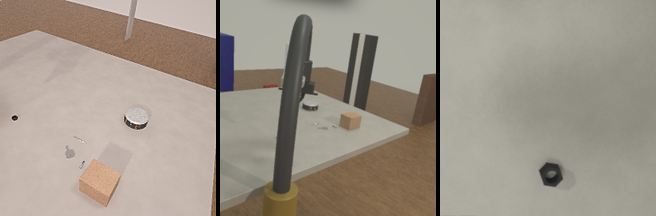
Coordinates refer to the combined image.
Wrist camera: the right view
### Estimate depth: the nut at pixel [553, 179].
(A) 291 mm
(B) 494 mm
(A) 291 mm

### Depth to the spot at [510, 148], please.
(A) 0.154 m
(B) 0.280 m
(B) 0.280 m

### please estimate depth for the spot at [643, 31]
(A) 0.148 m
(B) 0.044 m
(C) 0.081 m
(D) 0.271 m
(D) 0.271 m

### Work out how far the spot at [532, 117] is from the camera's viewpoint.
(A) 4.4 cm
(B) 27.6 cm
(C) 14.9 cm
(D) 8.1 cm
(B) 27.6 cm

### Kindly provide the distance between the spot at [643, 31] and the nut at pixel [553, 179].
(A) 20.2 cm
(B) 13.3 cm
(B) 13.3 cm

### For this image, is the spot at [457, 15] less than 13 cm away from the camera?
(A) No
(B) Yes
(A) No

